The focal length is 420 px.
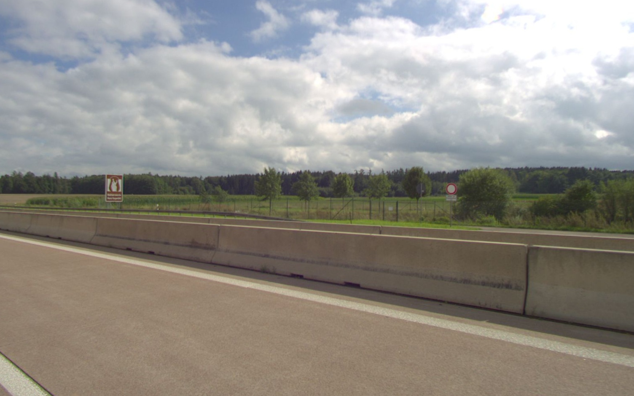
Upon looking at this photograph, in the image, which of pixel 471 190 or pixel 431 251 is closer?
pixel 431 251

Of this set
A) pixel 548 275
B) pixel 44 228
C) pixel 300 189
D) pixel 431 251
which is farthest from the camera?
pixel 300 189

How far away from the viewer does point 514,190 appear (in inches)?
2446

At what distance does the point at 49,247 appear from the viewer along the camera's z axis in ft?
39.8

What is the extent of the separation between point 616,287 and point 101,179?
5943cm

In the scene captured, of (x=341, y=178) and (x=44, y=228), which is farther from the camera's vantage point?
(x=341, y=178)

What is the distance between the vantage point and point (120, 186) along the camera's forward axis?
56365 millimetres

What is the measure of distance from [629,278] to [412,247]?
97.8 inches

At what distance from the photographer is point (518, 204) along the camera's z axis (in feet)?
209

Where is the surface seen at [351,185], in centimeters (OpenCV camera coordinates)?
(588, -217, 7284)

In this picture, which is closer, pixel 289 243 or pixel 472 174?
pixel 289 243

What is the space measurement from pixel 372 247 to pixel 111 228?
8.72m

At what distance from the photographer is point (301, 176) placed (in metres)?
74.3

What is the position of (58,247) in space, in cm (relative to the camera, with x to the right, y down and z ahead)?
(-785, 145, 1231)

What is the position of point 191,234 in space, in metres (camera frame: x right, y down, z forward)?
(-2.89, 0.83, 9.54)

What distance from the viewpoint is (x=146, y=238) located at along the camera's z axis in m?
10.8

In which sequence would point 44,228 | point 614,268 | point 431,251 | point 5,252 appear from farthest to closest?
point 44,228 > point 5,252 > point 431,251 > point 614,268

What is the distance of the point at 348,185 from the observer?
71.7 m

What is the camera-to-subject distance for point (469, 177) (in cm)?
6430

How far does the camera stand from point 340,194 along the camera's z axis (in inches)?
2851

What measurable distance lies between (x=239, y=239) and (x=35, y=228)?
39.2ft

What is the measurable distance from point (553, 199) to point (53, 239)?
63824 mm

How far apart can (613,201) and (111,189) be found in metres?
66.4
